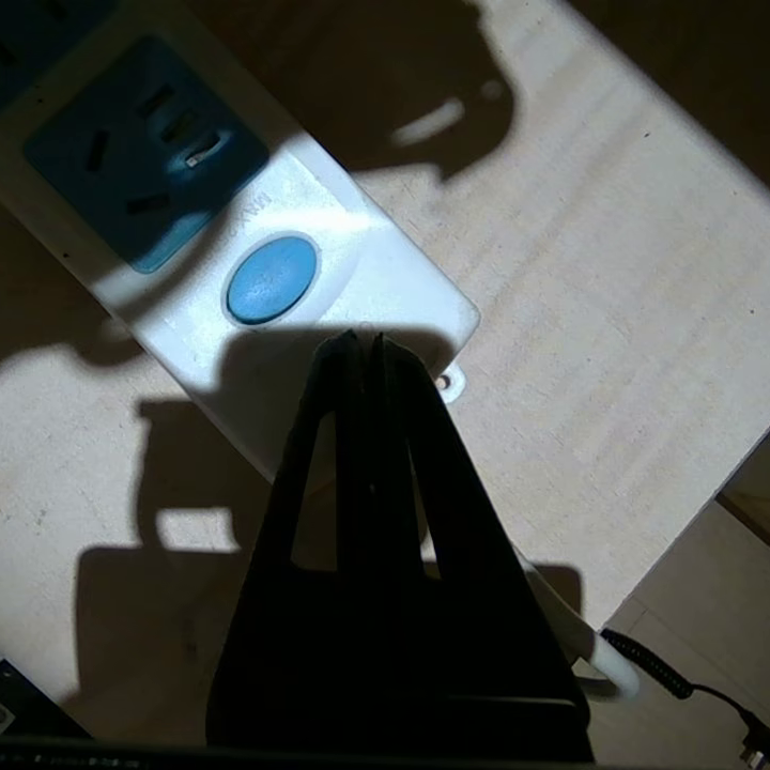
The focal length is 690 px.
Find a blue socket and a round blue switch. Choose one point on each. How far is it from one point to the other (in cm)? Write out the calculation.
Blue socket: pixel (147, 150), depth ~ 14.4 cm
Round blue switch: pixel (271, 280), depth ~ 13.8 cm
Gap in the image plane ~ 3.9 cm
Depth gap = 14.4 - 13.8 = 0.6 cm
Total distance = sqrt(gap in the image plane**2 + depth gap**2) = sqrt(3.9**2 + 0.6**2) = 3.9 cm
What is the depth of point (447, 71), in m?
0.177
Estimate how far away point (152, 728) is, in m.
0.168
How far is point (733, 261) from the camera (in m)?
0.178
